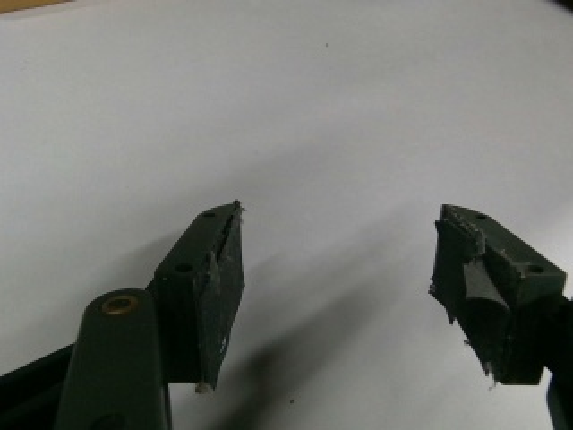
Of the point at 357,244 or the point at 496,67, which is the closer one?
the point at 357,244

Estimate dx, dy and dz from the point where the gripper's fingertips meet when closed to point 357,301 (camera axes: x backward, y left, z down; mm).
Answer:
(-13, -7, 21)

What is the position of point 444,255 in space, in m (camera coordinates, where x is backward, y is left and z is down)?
(-0.093, -0.039, 0.010)

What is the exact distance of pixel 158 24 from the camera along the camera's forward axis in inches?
6.31

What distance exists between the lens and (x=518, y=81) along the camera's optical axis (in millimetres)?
190

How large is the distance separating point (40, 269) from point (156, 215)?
0.035 metres

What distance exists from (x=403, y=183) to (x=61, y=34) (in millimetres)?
141

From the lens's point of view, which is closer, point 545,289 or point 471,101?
point 545,289

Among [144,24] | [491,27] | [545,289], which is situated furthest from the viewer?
[491,27]

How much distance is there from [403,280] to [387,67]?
3.96 inches

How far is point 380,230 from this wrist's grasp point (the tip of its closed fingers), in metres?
0.032

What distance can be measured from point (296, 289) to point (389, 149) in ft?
0.232

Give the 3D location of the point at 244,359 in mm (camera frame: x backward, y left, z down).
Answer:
(-113, 12, 42)

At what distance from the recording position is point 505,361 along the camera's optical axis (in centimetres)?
7.1

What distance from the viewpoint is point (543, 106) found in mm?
186

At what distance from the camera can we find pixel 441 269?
0.095m

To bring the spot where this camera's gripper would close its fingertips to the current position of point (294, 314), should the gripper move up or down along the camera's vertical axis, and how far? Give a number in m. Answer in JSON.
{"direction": "down", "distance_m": 0.023}

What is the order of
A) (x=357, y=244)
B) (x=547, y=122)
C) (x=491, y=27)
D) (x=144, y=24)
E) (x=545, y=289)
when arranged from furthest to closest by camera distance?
1. (x=491, y=27)
2. (x=547, y=122)
3. (x=144, y=24)
4. (x=357, y=244)
5. (x=545, y=289)

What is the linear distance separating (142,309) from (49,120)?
3.88 inches

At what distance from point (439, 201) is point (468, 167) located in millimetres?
24

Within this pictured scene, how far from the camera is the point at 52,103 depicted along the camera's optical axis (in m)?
0.136

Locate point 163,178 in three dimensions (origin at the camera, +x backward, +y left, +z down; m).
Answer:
(-0.132, 0.041, -0.012)

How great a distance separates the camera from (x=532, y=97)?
187 millimetres

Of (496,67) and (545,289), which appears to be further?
(496,67)

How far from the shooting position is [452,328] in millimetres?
127

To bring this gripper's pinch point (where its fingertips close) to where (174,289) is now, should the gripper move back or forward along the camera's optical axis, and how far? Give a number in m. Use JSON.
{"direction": "back", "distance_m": 0.044}

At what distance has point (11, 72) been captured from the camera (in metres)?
0.138
